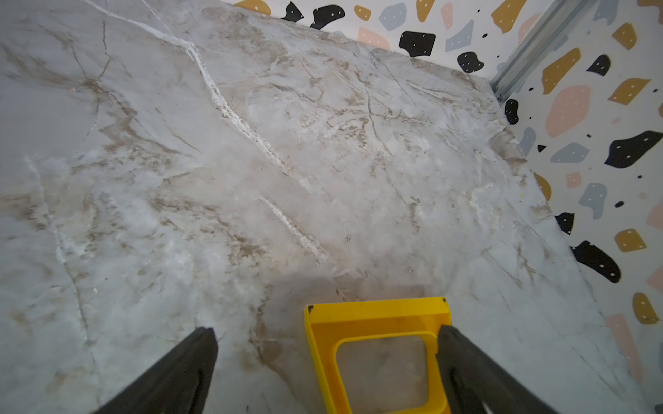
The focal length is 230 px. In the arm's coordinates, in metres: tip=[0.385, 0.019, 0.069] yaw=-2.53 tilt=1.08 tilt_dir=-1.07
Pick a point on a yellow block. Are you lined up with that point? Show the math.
Yellow block: pixel (337, 324)
Going straight down, the gripper lands at: (313, 347)
Gap right in the image ≈ 0.013 m
Gap up in the image ≈ 0.012 m
Image right, in the arm's axes = (cos(yaw), sin(yaw)) = (cos(-2.53), sin(-2.53)) = (-0.819, -0.574)
Image up, in the arm's axes = (-sin(yaw), cos(yaw)) = (0.574, -0.819)
Move = gap right · image right + gap up · image up = 0.013 · (-0.819, -0.574) + 0.012 · (0.574, -0.819) = (-0.004, -0.017) m
Goal = tip + move = (0.385, 0.019) + (-0.004, -0.017) = (0.381, 0.002) m
Distance to move = √((-0.004)² + (-0.017)²) = 0.017 m
Lined up (within 0.02 m)? 0.017 < 0.02, so yes
